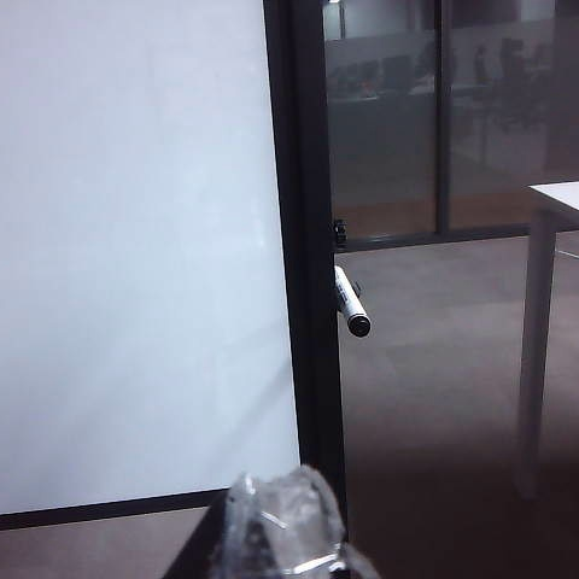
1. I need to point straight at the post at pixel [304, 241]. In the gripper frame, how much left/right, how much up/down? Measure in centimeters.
right by 1.6 / down by 10.3
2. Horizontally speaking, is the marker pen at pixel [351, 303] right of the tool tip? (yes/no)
Yes
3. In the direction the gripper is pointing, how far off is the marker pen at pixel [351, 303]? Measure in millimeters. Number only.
287
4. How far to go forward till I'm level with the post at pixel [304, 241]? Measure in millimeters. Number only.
306
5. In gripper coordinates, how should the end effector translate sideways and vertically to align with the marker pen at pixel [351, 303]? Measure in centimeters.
right by 5.2 / down by 14.6
